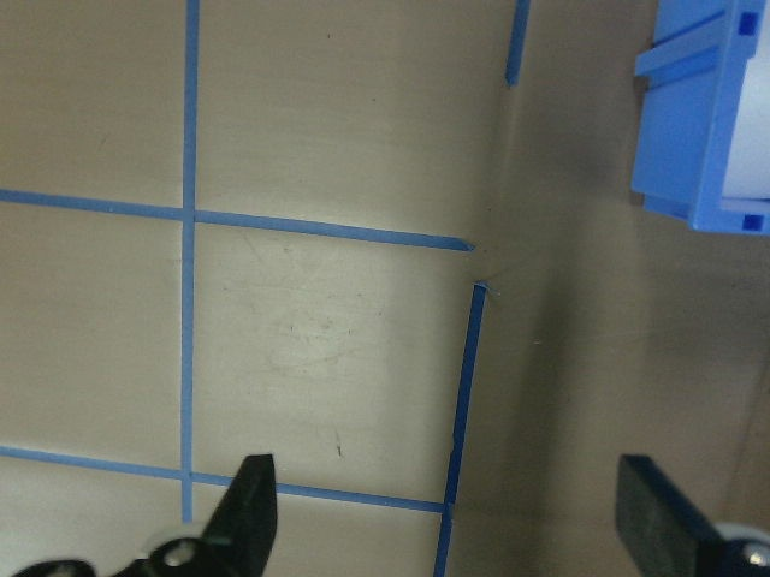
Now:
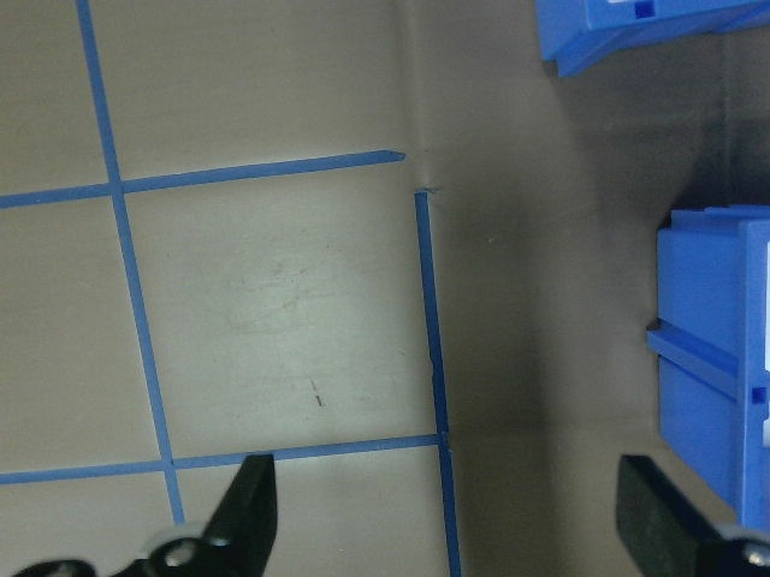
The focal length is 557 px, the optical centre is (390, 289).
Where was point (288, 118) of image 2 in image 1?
[369, 187]
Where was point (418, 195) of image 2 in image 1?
[477, 286]
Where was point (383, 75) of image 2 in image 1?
[471, 166]
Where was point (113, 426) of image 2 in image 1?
[141, 430]
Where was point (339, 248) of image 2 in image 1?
[391, 318]
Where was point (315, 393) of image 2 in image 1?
[337, 443]
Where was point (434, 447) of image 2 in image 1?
[438, 515]
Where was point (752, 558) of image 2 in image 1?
on the gripper
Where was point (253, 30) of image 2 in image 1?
[354, 95]
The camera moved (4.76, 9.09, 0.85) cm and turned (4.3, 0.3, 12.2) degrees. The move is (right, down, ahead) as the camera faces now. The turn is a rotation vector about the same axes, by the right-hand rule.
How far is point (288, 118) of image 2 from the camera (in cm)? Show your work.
In image 1: (369, 187)
Lens distortion: small
With the camera's turn undone = (369, 187) rotated by (-4.3, -0.3, -12.2) degrees = (350, 236)
Parallax in y = 236 - 118 = 118 px
Pixels from centre = 236 - 289 = -53 px
Depth = (focal length · move down - pixels from centre · move ahead) / parallax = (557 · 9.09 - (-53) · 0.85) / 118 = (5063.13 - (-45.05)) / 118 = 5108.18 / 118 = 43.3 cm
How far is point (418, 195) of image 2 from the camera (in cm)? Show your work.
In image 1: (477, 286)
Lens distortion: small
With the camera's turn undone = (477, 286) rotated by (-4.3, -0.3, -12.2) degrees = (476, 309)
Parallax in y = 309 - 195 = 114 px
Pixels from centre = 309 - 289 = 20 px
Depth = (focal length · move down - pixels from centre · move ahead) / parallax = (557 · 9.09 - 20 · 0.85) / 114 = (5063.13 - 17) / 114 = 5046.13 / 114 = 44.3 cm
